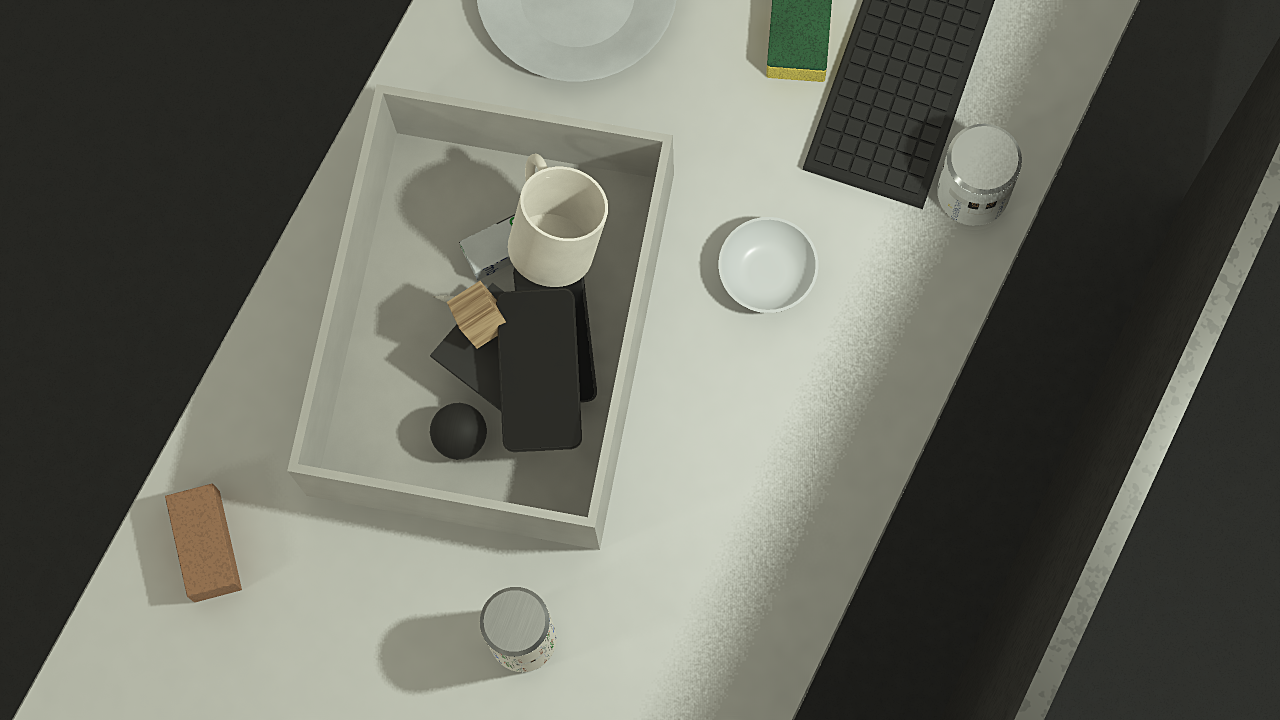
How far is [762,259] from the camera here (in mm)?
2546

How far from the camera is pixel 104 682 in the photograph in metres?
2.46

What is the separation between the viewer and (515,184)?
257.3 cm

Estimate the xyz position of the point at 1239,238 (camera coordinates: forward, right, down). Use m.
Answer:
(1.968, 0.474, -0.096)

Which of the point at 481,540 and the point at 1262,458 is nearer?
the point at 481,540

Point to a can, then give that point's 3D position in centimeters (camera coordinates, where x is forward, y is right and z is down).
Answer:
(518, 629), at (233.8, -11.4, 25.3)

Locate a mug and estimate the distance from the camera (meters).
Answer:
(556, 224), 2.506 meters

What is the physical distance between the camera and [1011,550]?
10.866 feet

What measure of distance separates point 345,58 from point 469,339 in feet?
3.82

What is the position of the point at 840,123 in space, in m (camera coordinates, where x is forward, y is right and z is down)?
(2.567, 0.207, -0.244)

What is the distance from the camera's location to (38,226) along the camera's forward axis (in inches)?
136.17

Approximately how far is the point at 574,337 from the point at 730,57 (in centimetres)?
37.0

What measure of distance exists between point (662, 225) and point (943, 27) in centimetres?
36.3

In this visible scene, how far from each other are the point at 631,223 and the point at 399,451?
13.13 inches

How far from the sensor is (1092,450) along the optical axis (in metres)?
2.63

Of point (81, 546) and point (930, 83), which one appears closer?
point (930, 83)

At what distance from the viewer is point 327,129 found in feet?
11.43

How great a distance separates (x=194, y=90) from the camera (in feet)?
11.49
